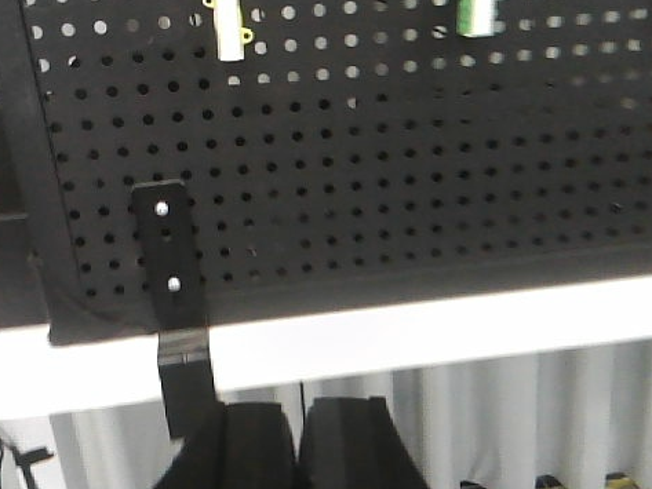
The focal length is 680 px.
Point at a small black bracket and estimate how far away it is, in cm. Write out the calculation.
Position in the image: (163, 214)
Edges: (155, 312), (204, 304)
Size in the image = √((204 − 155)² + (312 − 304)²) = 50 px
Actual size ≈ 2.9 cm
Distance from the camera = focal length × actual size ÷ size in the image = 680 × 2.9 ÷ 50 = 39.4 cm
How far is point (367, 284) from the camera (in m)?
0.42
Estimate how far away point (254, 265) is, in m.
0.40
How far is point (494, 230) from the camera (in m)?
0.41
